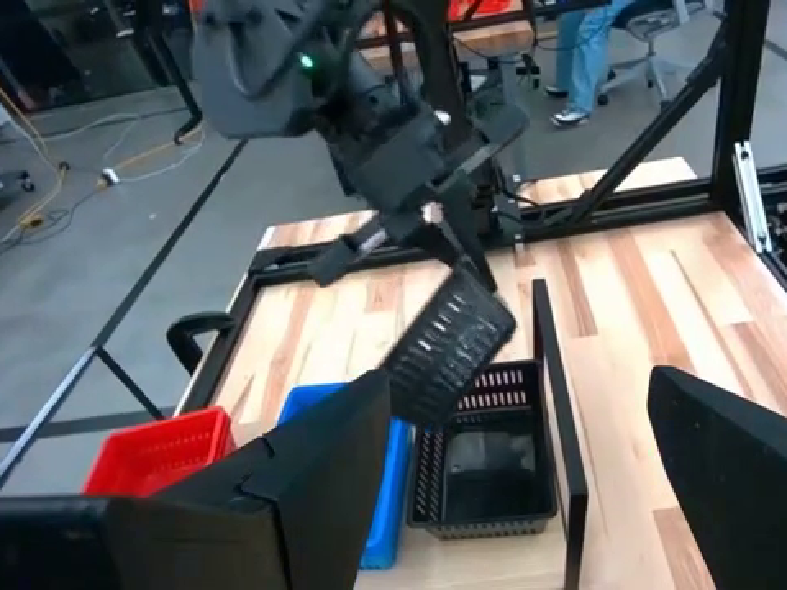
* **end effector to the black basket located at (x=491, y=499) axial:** 0.281 m
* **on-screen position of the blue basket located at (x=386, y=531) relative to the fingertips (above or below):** Below
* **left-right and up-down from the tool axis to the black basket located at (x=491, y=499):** Right 0.008 m and down 0.267 m
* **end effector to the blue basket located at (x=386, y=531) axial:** 0.219 m
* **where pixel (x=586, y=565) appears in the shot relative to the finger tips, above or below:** Below
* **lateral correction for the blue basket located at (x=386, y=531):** Left
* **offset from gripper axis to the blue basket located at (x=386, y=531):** Left 0.074 m and down 0.245 m
